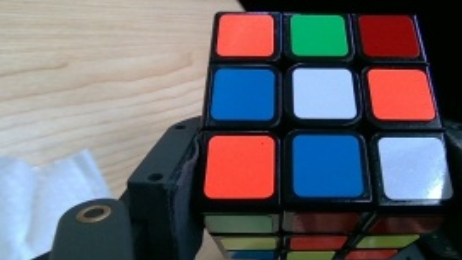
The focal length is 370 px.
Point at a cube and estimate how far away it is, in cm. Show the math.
Location: (325, 116)
Edge pixels: (197, 137), (444, 137)
Size in the image = 444 − 197 = 247 px
Real size ≈ 5.9 cm
Depth = focal length × real size / size in the image = 370 × 5.9 / 247 = 8.8 cm
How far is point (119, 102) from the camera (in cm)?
24.3
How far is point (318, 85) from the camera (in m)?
0.094
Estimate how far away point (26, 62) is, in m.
0.203
